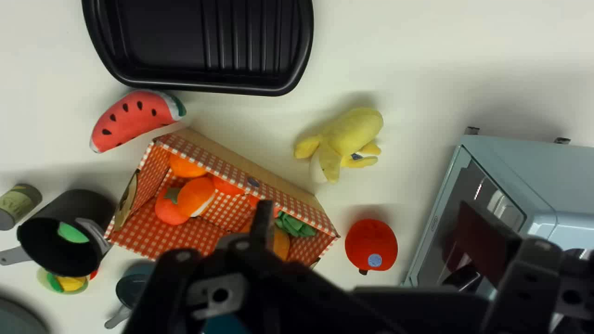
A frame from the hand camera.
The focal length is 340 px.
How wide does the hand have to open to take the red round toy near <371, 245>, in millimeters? 80 millimeters
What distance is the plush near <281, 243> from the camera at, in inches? 19.8 inches
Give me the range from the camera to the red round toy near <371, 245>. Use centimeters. 50.2 centimeters
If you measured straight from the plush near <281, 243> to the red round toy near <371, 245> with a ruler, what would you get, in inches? 5.3 inches
